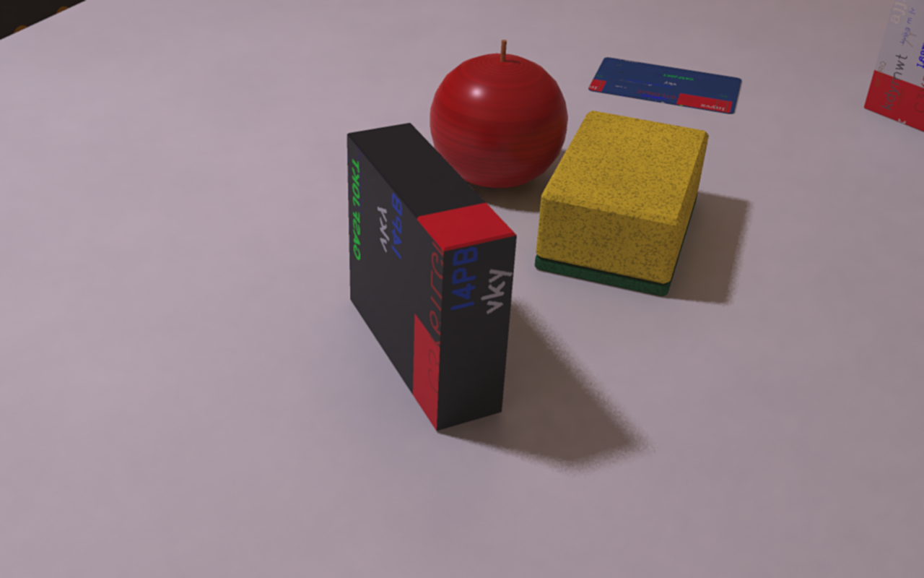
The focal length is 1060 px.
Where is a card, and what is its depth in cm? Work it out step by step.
Location: (667, 85)
Edge pixels: (596, 73), (737, 96)
Span in pixels = sqrt((737 - 596)^2 + (96 - 73)^2) = 143 px
Actual span: about 8.5 cm
Depth = focal length * actual span / span in pixels = 1060 * 8.5 / 143 = 63.0 cm
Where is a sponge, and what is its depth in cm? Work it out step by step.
Location: (621, 202)
Edge pixels: (548, 184), (690, 215)
Span in pixels = sqrt((690 - 548)^2 + (215 - 184)^2) = 145 px
Actual span: about 6.2 cm
Depth = focal length * actual span / span in pixels = 1060 * 6.2 / 145 = 45.3 cm
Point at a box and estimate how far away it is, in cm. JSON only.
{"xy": [429, 272], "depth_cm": 34.9}
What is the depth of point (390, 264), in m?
0.384
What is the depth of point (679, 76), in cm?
64.8
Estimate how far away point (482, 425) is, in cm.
38.2
